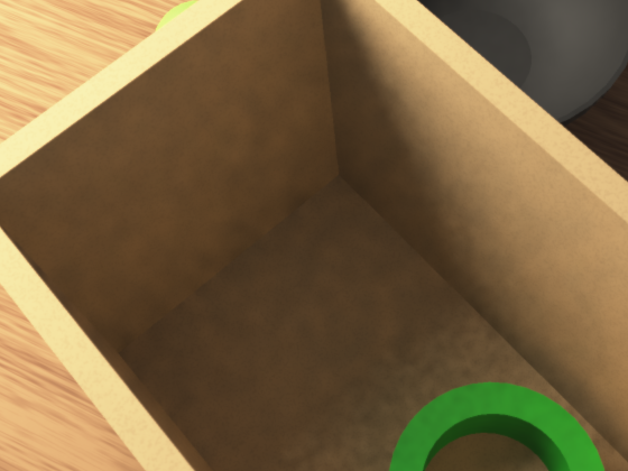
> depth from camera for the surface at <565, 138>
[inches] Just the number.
14.5
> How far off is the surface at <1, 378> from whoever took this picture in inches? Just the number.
22.7
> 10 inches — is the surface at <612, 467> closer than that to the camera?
no
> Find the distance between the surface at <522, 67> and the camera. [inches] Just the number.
24.9
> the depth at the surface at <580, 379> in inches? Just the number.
19.8
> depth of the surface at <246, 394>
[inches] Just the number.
22.0
